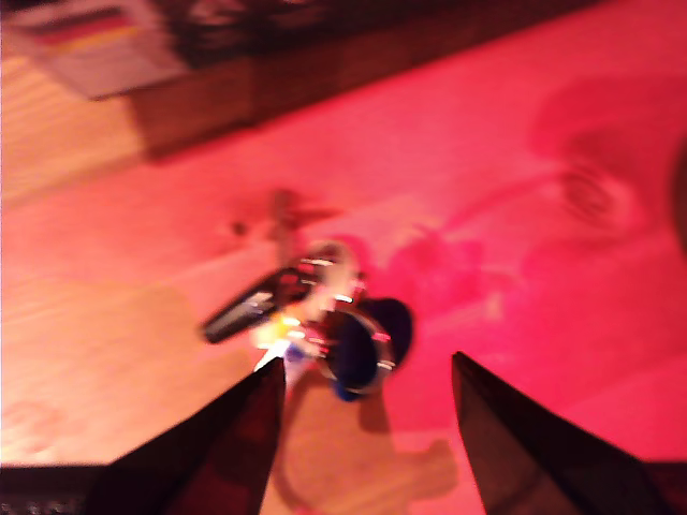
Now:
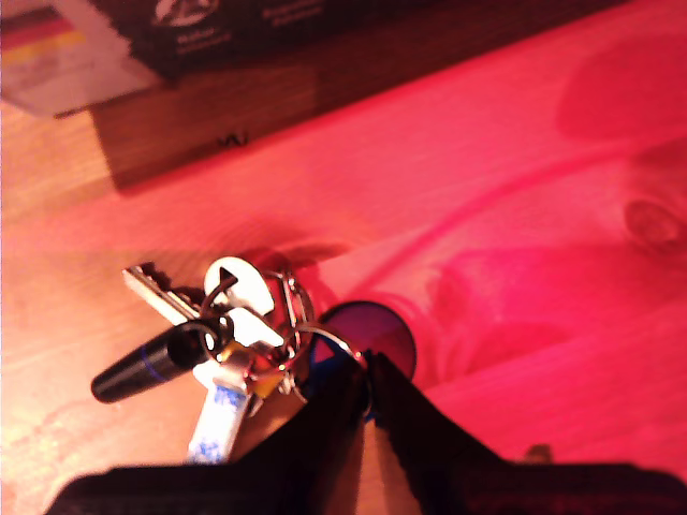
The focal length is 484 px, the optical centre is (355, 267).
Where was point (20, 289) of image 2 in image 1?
[62, 244]
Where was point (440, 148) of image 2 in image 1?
[416, 132]
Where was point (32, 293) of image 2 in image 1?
[72, 247]
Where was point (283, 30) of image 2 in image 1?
[289, 34]
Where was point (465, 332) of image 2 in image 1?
[438, 278]
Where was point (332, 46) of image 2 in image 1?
[328, 48]
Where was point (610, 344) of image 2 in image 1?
[550, 287]
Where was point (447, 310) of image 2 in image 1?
[423, 261]
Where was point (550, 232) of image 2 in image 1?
[503, 199]
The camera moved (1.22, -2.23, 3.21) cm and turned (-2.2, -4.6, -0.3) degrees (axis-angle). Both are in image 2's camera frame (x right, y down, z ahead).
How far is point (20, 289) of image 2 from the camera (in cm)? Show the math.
In image 1: (62, 244)
Lens distortion: small
Without the rotation = (62, 244) rotated by (2.2, 4.6, 0.3) degrees = (112, 225)
Shift in x = 112 - 20 = 92 px
Pixels from centre = 112 - 355 = -243 px
Depth = (focal length * move right - pixels from centre * move ahead) / shift = (484 * 1.22 - (-243) * 3.21) / 92 = (590.48 - (-780.03)) / 92 = 1370.51 / 92 = 14.9 cm
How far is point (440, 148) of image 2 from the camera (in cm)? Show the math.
In image 1: (416, 132)
Lens distortion: small
Without the rotation = (416, 132) rotated by (2.2, 4.6, 0.3) degrees = (458, 110)
Shift in y = 110 - 148 = -38 px
Pixels from centre = 110 - 267 = -157 px
Depth = (focal length * move down - pixels from centre * move ahead) / shift = (484 * (-2.23) - (-157) * 3.21) / (-38) = (-1079.32 - (-503.97)) / (-38) = -575.35 / (-38) = 15.1 cm
